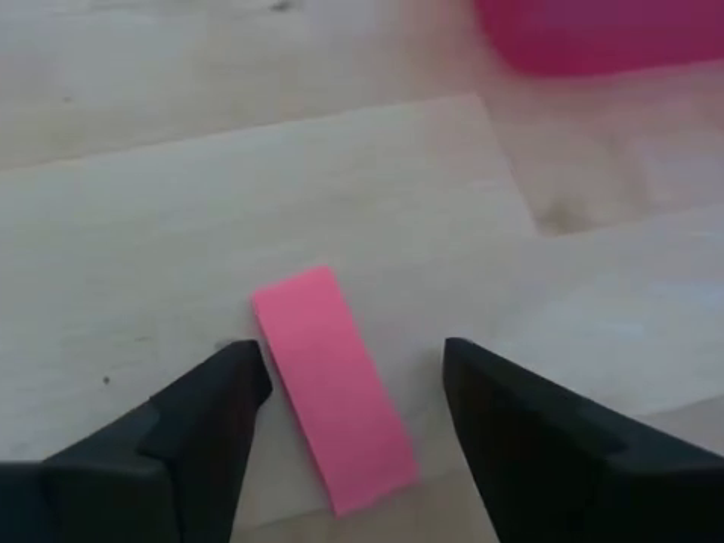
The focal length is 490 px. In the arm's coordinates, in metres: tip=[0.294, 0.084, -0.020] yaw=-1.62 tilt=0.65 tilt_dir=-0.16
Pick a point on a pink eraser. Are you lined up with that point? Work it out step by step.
Pink eraser: pixel (355, 433)
Going straight down, the gripper lands at: (353, 361)
Gap right in the picture ~ -0.002 m
Gap up in the picture ~ -0.015 m
Picture right, in the arm's axes = (cos(yaw), sin(yaw)) = (cos(-1.62), sin(-1.62)) = (-0.049, -0.999)
Picture up, in the arm's axes = (-sin(yaw), cos(yaw)) = (0.999, -0.049)
Move = gap right * picture right + gap up * picture up = -0.002 * (-0.049, -0.999) + (-0.015) * (0.999, -0.049) = (-0.015, 0.003) m
New position = tip + move = (0.294, 0.084) + (-0.015, 0.003) = (0.279, 0.087) m
Length of the move = sqrt((-0.015)**2 + 0.003**2) = 0.015 m
Lined up (within 0.02 m)? 0.015 < 0.02, so yes
